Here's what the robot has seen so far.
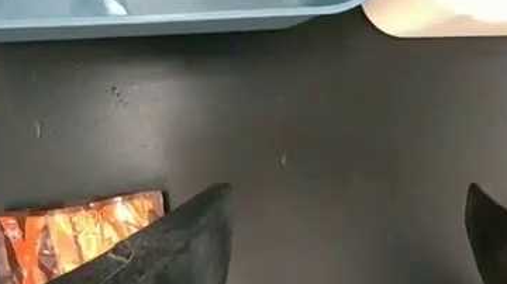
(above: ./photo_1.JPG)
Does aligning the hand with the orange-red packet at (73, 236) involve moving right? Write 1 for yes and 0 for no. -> 0
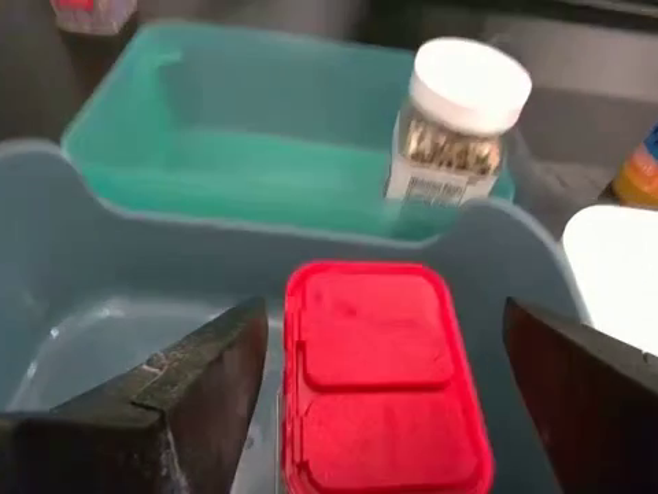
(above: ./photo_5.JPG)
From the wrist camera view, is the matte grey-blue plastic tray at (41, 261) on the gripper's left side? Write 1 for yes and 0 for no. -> 1
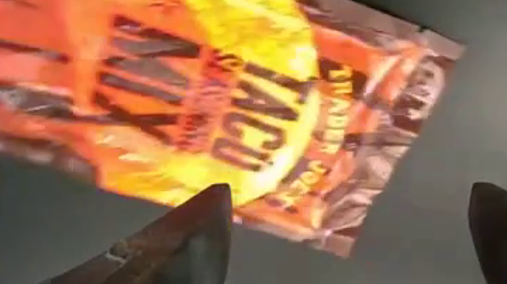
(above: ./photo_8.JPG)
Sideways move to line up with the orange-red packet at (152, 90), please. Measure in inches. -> In the left-right direction, the orange-red packet at (152, 90) is displaced from the claw by 2.3 in left.
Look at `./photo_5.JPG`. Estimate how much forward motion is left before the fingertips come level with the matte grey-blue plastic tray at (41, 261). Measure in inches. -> In the gripper's forward direction, the gap from the tips to the matte grey-blue plastic tray at (41, 261) measures 2.4 in.
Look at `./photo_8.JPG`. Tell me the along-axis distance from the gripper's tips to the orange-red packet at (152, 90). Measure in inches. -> The approach depth from the fingertips to the orange-red packet at (152, 90) is about 1.3 in.
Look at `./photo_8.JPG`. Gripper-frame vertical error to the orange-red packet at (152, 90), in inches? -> Relative to where the jaws point in the wrist view, the orange-red packet at (152, 90) is 0.8 in up.
